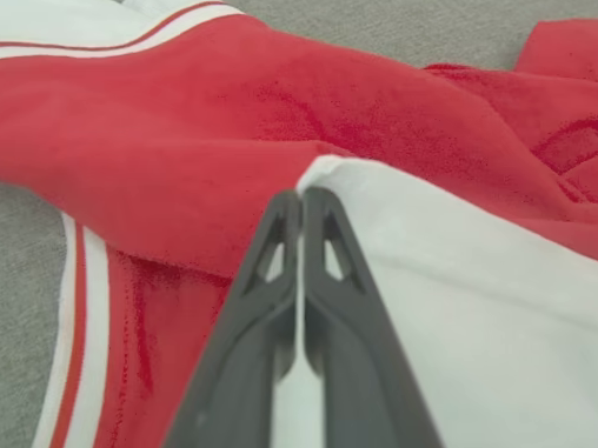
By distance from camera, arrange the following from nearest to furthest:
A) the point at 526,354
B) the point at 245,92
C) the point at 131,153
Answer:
the point at 526,354 < the point at 131,153 < the point at 245,92

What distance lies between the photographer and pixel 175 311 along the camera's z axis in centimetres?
18.3

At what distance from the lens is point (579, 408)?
5.84 inches

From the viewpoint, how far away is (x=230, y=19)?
0.719 ft

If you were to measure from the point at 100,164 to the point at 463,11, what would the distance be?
0.23m

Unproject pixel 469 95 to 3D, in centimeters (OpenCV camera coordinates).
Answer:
(5.8, -4.3, 19.0)

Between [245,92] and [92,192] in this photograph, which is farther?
[245,92]

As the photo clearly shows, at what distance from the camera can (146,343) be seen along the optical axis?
17.8cm

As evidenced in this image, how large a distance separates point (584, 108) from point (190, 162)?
0.15m

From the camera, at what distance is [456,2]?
0.31m

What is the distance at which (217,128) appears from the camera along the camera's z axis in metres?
0.20

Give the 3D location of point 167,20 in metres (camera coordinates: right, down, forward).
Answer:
(-0.053, -0.083, 0.226)

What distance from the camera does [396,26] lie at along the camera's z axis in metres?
0.29

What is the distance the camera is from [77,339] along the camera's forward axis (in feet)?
0.58

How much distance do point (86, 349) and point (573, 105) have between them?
19.7cm

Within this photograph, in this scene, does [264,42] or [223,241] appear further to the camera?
[264,42]

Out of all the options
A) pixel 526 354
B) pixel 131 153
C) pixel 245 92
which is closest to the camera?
pixel 526 354

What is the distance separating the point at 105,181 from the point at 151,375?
0.199 ft

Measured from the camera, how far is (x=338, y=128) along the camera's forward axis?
0.663 feet

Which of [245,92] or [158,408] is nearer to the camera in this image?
[158,408]

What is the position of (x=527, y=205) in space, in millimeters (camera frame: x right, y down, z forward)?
(76, -6, 186)

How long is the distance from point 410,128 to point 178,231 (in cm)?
8.5

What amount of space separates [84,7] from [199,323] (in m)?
0.14
